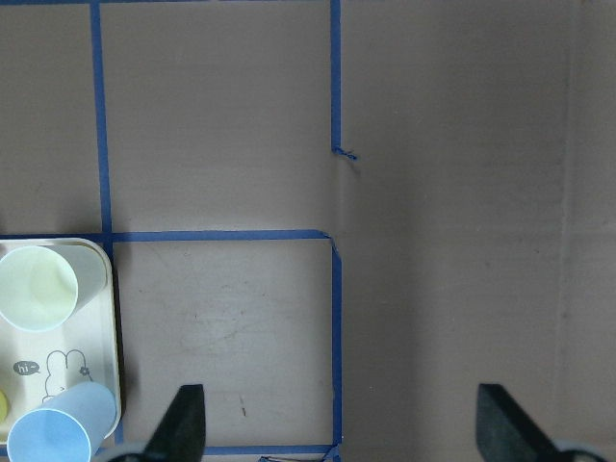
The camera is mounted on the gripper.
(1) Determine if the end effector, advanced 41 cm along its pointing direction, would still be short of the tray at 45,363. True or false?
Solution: false
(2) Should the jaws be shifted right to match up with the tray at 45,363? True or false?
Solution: false
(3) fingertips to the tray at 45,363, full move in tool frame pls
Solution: left by 30.2 cm, then down by 12.0 cm, then forward by 30.9 cm
